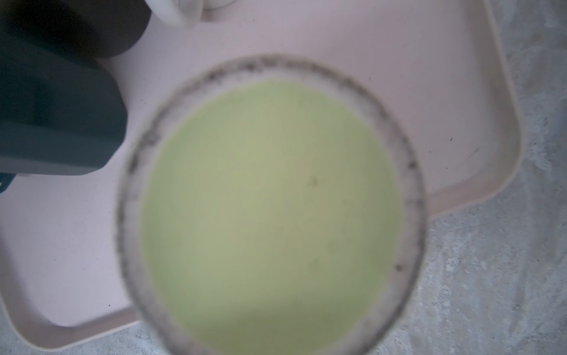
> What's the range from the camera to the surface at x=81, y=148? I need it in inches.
4.9 in.
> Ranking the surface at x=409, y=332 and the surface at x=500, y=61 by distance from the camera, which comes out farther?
The surface at x=409, y=332.
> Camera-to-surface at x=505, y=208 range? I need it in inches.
5.5 in.
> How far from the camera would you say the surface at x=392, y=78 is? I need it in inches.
5.3 in.
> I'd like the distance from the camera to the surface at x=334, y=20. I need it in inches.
5.3 in.
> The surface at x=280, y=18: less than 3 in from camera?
No.
